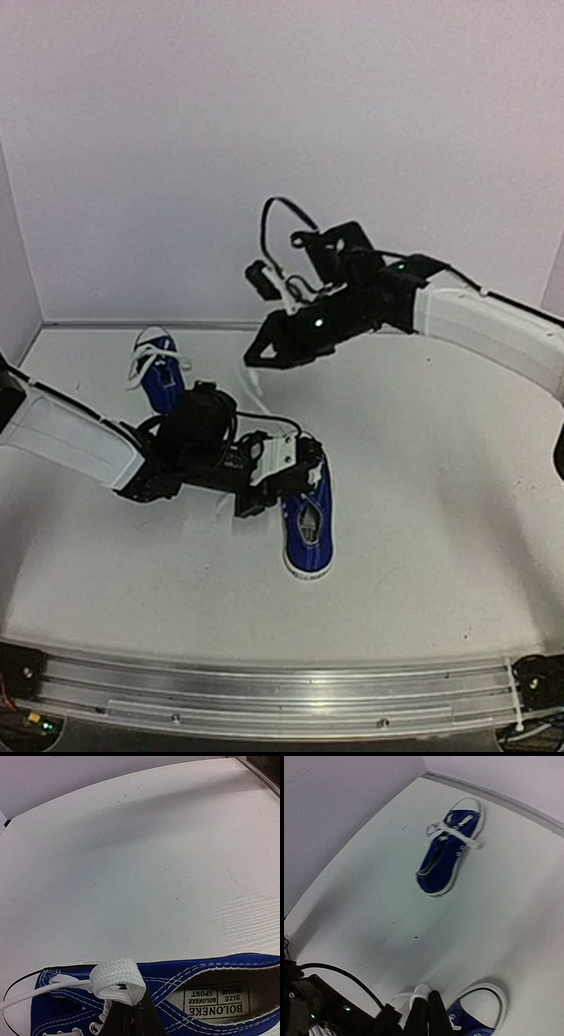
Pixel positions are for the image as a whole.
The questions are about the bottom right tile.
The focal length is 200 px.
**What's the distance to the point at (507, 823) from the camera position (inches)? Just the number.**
15.9

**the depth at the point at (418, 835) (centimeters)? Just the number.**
48.5

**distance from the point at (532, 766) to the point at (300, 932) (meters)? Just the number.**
0.733

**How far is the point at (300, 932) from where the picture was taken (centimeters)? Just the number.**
52.2

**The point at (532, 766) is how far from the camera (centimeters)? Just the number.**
31.5

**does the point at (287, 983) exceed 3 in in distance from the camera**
Yes

